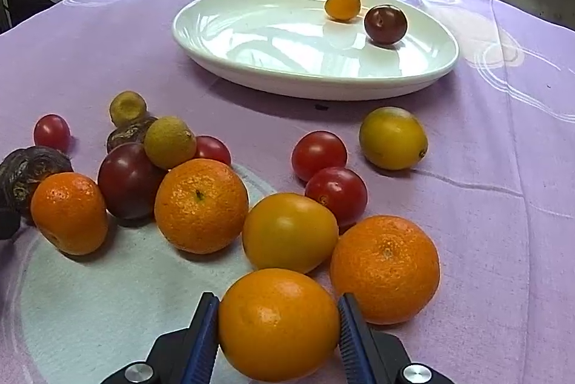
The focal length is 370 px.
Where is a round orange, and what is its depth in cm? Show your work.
Pixel: (202, 199)
Endpoints: (184, 251), (217, 161)
Apparent size = √((217 - 184)² + (251 - 161)²) = 96 px
Actual size ≈ 4.3 cm
Distance = focal length · actual size / apparent size = 370 · 4.3 / 96 = 16.6 cm
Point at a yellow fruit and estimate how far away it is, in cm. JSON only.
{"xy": [393, 139], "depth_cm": 20.2}
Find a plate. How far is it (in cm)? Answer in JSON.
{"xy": [269, 34], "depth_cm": 33.5}
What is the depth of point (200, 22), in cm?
32.4
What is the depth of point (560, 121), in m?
0.256
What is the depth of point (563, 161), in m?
0.224
